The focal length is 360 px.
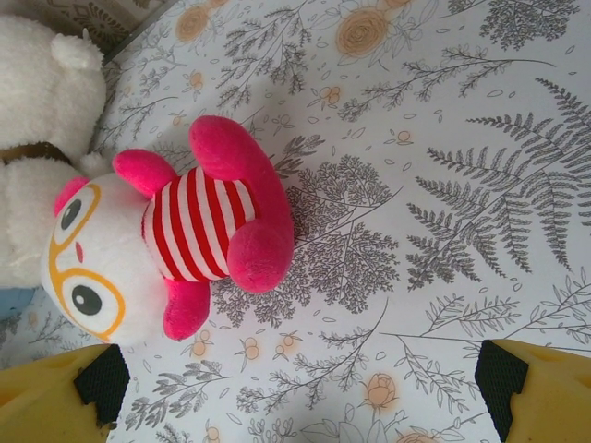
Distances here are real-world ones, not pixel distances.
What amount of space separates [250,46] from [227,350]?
25.2cm

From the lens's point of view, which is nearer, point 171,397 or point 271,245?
point 271,245

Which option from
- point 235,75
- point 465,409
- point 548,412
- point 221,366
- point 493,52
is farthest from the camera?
point 235,75

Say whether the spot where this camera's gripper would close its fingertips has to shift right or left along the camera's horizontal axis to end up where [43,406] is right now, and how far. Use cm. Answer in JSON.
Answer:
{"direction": "left", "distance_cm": 4.7}

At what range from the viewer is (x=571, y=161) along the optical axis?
0.196 m

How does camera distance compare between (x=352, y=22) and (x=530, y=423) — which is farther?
(x=352, y=22)

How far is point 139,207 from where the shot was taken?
0.236m

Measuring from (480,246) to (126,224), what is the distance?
8.48 inches

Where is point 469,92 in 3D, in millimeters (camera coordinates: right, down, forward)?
(109, -81, 227)

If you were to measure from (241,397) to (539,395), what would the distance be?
0.221 metres

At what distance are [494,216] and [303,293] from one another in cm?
12.9

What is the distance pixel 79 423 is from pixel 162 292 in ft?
0.556

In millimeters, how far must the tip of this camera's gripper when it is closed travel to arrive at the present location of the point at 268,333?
168

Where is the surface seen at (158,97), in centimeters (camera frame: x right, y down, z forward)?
(-13.7, -12.1, 35.1)

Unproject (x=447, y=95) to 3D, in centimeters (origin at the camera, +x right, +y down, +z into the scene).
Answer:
(9.7, -8.2, 23.2)

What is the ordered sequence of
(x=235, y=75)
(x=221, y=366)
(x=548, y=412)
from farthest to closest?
1. (x=235, y=75)
2. (x=221, y=366)
3. (x=548, y=412)

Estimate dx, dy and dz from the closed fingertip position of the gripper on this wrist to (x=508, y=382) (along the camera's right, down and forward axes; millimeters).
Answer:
(47, 1, -12)

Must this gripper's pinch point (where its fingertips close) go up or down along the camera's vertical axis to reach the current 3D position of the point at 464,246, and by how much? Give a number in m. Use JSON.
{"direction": "up", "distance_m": 0.020}

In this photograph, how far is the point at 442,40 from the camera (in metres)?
0.241

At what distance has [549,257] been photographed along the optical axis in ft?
0.631

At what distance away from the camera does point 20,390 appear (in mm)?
68

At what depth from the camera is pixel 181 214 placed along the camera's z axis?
8.75 inches

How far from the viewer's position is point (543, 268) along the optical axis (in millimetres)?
193

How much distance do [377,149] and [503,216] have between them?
0.292ft

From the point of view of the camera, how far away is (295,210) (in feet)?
0.865

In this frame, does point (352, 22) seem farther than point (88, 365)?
Yes

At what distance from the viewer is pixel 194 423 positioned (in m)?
0.266
